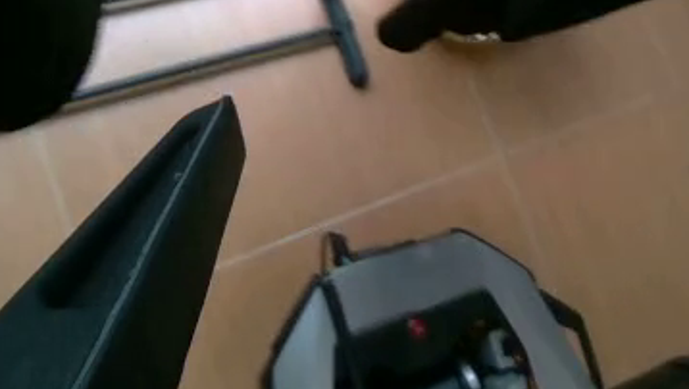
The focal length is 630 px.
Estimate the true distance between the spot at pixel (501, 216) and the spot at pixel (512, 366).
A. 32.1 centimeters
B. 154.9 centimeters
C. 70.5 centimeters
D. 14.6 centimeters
A. 32.1 centimeters
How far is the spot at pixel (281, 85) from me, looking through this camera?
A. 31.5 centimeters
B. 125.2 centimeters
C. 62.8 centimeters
B. 125.2 centimeters
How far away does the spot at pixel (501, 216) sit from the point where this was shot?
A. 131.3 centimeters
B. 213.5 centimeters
A. 131.3 centimeters
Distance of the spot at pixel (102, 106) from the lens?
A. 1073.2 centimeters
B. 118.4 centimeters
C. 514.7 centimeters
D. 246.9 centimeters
B. 118.4 centimeters
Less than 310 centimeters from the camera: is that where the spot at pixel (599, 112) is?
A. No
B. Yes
B. Yes
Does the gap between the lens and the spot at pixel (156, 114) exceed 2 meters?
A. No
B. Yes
A. No
